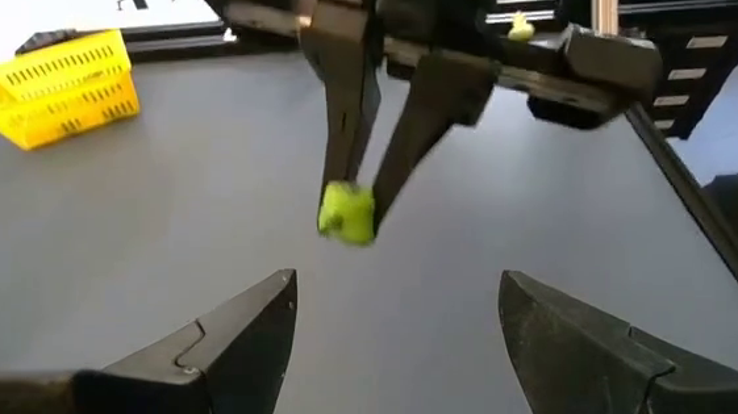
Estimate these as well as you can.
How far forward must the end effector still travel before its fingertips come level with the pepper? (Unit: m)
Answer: 0.059 metres
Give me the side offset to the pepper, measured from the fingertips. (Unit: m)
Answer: Left: 0.016 metres
